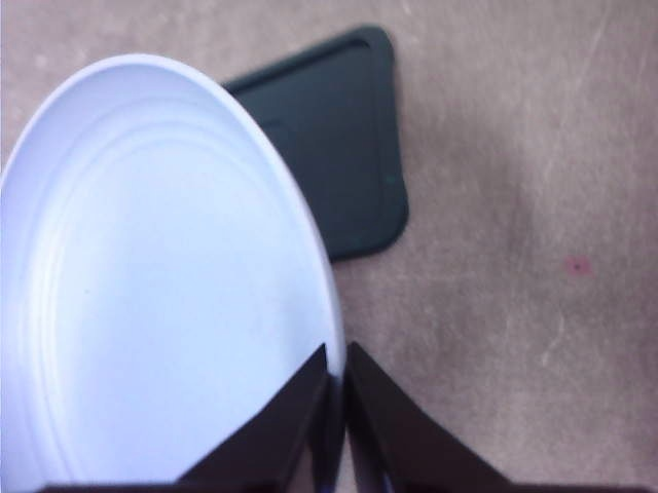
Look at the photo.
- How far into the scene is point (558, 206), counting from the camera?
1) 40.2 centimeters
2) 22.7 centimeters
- 2) 22.7 centimeters
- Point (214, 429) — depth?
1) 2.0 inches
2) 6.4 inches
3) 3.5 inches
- 2) 6.4 inches
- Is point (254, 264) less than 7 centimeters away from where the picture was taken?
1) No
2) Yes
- 1) No
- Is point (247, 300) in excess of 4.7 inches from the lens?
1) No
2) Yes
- 2) Yes
